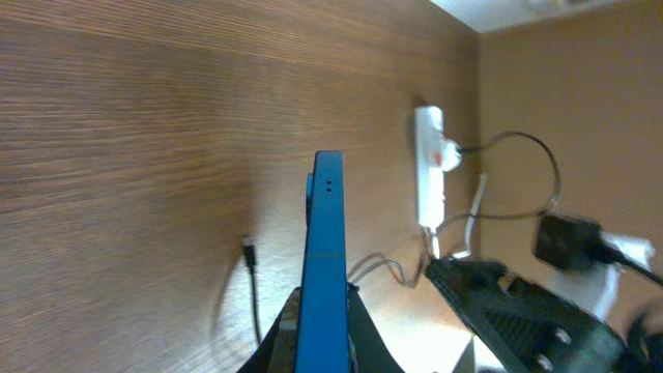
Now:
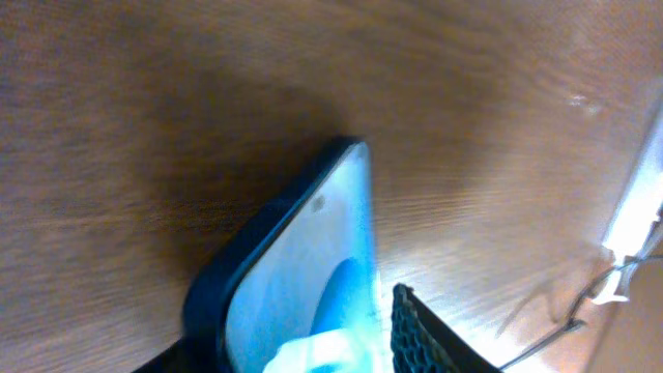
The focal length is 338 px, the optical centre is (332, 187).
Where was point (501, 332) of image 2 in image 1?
hidden
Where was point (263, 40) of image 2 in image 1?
[95, 218]
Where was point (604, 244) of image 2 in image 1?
[420, 223]
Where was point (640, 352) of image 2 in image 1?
hidden
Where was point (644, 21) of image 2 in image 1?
[354, 100]
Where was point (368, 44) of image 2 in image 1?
[151, 197]
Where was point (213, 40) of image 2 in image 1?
[71, 228]
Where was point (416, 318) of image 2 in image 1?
on the gripper
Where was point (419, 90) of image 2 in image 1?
[191, 203]
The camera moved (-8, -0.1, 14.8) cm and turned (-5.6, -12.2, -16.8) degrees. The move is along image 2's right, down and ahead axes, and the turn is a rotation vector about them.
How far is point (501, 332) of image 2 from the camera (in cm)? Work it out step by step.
Same point in image 1: hidden, so can't triangulate
Depth ≈ 27.6 cm
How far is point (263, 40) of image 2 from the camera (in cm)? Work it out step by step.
Same point in image 1: (95, 218)
Lens distortion: small
Without the rotation = (95, 218) rotated by (5.6, 12.2, 16.8) degrees = (194, 131)
Disparity in y = 131 - 40 = 91 px
Pixels from centre = 131 - 187 = -56 px
Depth = (focal length · move down - pixels from centre · move ahead) / disparity = (338 · (-0.1) - (-56) · 14.8) / 91 = (-33.8 - (-828.8)) / 91 = 795 / 91 = 8.7 cm
